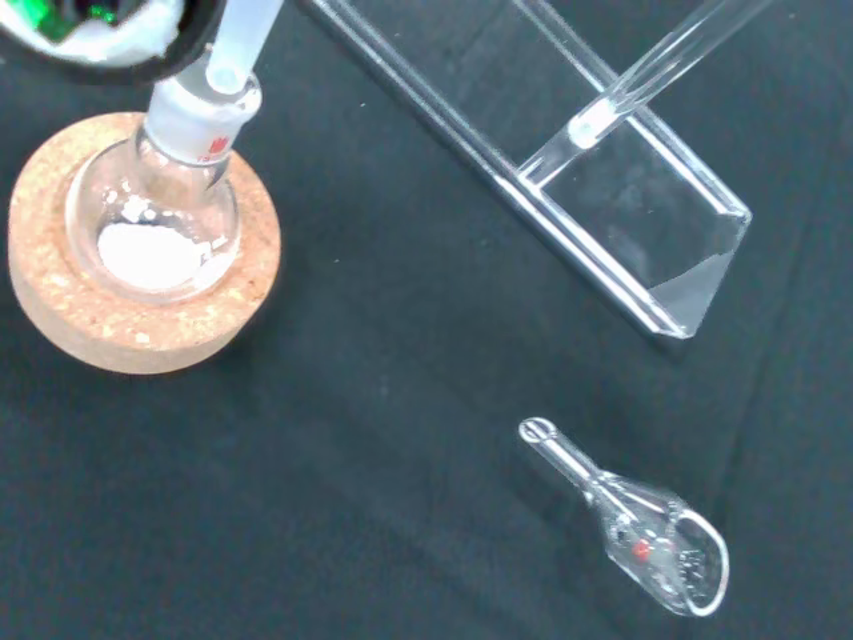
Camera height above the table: 27 centimeters
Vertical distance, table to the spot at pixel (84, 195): 4 centimeters
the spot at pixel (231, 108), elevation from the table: 10 centimeters
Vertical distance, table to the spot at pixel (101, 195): 4 centimeters
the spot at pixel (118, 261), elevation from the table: 3 centimeters
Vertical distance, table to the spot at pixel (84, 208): 3 centimeters
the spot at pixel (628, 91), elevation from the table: 4 centimeters
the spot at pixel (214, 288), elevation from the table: 3 centimeters
